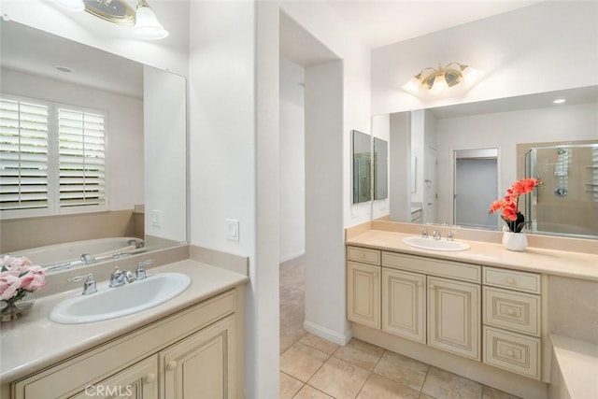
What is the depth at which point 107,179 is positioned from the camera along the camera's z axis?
1449mm

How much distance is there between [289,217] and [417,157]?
2646 millimetres

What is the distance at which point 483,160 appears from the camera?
2203mm

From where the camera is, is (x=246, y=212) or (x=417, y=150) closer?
(x=246, y=212)

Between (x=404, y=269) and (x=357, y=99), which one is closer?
(x=404, y=269)

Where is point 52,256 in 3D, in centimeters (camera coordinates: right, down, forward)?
(-118, 27, 124)

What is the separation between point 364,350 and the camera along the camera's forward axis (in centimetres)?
218

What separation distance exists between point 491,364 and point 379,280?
0.85 meters

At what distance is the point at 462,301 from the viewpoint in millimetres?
1790

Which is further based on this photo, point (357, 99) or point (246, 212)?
point (357, 99)

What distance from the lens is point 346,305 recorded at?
2.28 meters

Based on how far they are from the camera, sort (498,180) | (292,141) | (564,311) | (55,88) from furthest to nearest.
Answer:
(292,141), (498,180), (564,311), (55,88)

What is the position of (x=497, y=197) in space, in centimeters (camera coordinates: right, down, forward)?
(165, -2, 215)

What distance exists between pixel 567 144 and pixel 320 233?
1938 millimetres

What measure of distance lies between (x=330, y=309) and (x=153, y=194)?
1.73m

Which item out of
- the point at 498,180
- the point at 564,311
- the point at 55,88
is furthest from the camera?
the point at 498,180

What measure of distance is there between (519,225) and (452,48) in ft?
5.22

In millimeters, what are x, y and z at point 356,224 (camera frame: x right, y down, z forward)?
(542, 238, 2441)

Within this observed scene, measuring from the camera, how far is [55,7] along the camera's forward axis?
1.21m

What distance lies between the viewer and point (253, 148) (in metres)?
1.38

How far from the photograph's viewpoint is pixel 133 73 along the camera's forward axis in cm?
151

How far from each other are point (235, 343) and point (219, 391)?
0.72 feet

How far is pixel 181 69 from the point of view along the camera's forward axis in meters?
1.70
